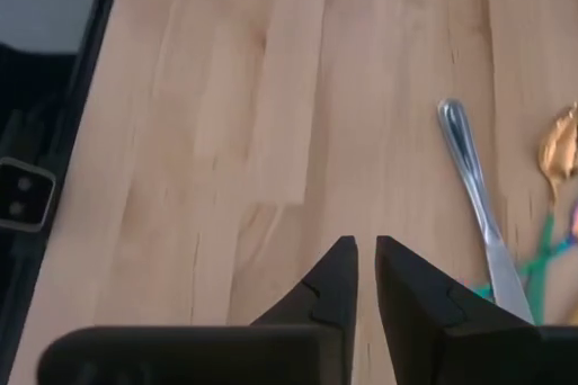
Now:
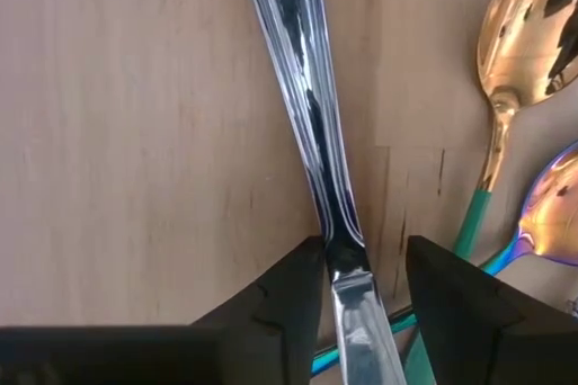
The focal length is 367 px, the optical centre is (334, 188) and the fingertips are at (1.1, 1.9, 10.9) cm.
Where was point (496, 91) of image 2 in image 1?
[550, 174]
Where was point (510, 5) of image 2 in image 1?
[549, 139]
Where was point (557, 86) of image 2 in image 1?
[575, 172]
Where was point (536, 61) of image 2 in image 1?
[564, 161]
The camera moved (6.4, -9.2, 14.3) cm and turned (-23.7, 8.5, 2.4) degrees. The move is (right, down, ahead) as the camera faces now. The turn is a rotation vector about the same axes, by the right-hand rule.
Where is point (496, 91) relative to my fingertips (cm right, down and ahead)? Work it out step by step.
In image 1: (550, 174)
Lens distortion: small
With the camera's turn undone = (550, 174) rotated by (23.7, -8.5, -2.4) degrees = (497, 9)
Disparity in y = 9 - 91 = -82 px
Pixels from centre = 9 - 188 = -179 px
Depth = (focal length * move down - pixels from centre * move ahead) / disparity = (367 * (-9.2) - (-179) * 14.3) / (-82) = (-3376.4 - (-2559.7)) / (-82) = -816.7 / (-82) = 10.0 cm
Right of the camera = (x - centre x) * depth / focal length = (496 - 334) * 10.0 / 367 = 4.4 cm
Down from the camera = (y - centre y) * depth / focal length = (91 - 188) * 10.0 / 367 = -2.6 cm
From the fingertips = (right, down, depth) - fingertips = (4.4, -2.6, 10.0) - (1.1, 1.9, 10.9) = (3.3, -4.5, -0.9) cm
Between the fingers? no
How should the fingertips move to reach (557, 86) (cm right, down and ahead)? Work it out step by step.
In image 1: (575, 172)
Lens distortion: small
With the camera's turn undone = (575, 172) rotated by (23.7, -8.5, -2.4) degrees = (521, 6)
Disparity in y = 6 - 86 = -80 px
Pixels from centre = 6 - 188 = -182 px
Depth = (focal length * move down - pixels from centre * move ahead) / disparity = (367 * (-9.2) - (-182) * 14.3) / (-80) = (-3376.4 - (-2602.6)) / (-80) = -773.8 / (-80) = 9.7 cm
Right of the camera = (x - centre x) * depth / focal length = (557 - 334) * 9.7 / 367 = 5.9 cm
Down from the camera = (y - centre y) * depth / focal length = (86 - 188) * 9.7 / 367 = -2.7 cm
From the fingertips = (right, down, depth) - fingertips = (5.9, -2.7, 9.7) - (1.1, 1.9, 10.9) = (4.8, -4.6, -1.2) cm
Between the fingers? no
